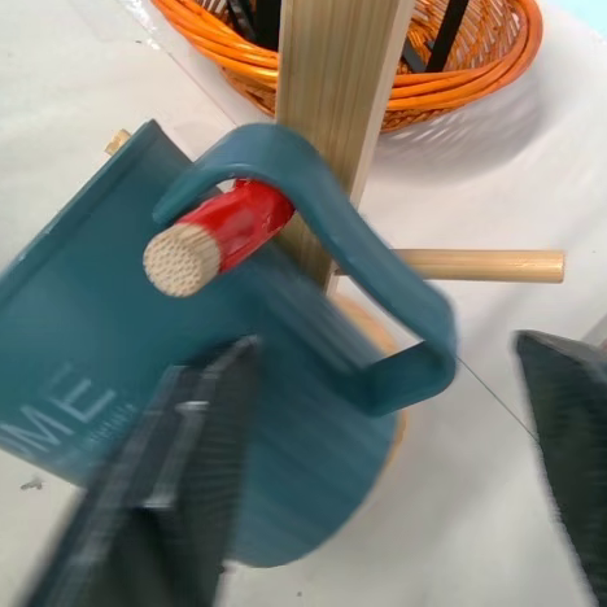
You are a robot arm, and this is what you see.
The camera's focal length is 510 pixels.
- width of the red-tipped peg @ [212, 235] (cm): 1.1
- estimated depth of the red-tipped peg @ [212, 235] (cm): 8.0
